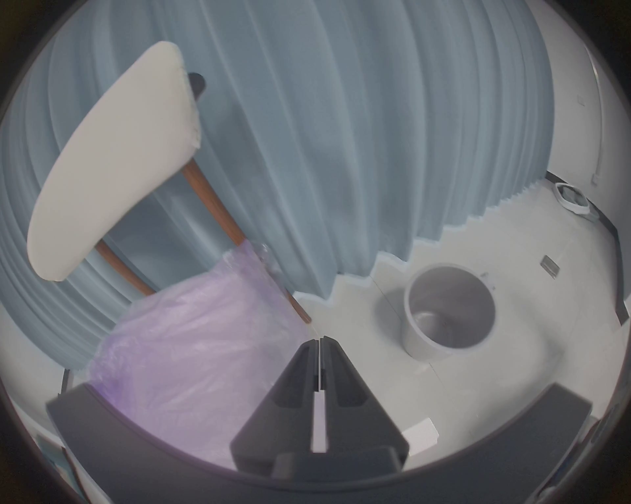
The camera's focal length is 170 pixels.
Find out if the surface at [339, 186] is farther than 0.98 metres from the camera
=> Nope
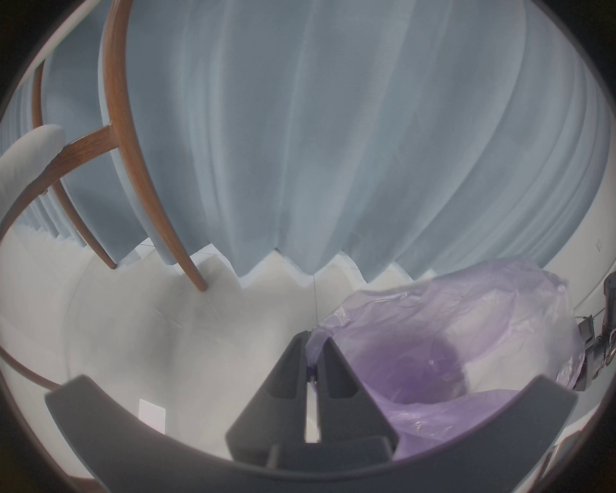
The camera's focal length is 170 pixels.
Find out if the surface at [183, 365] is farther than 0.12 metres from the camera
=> Yep
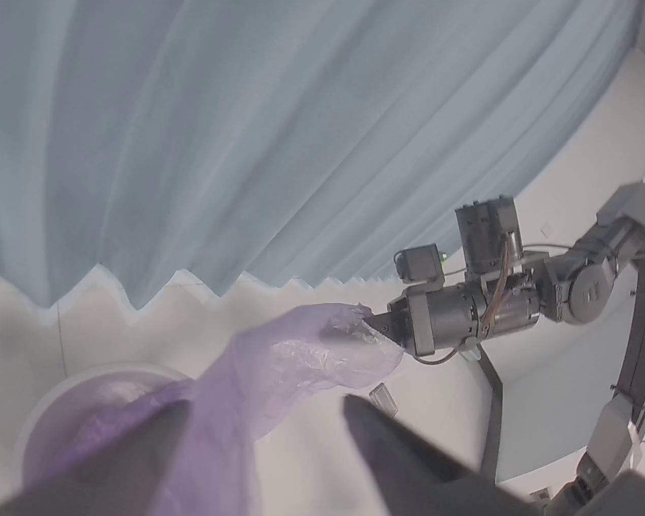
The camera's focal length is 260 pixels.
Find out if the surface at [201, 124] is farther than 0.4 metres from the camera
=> Nope
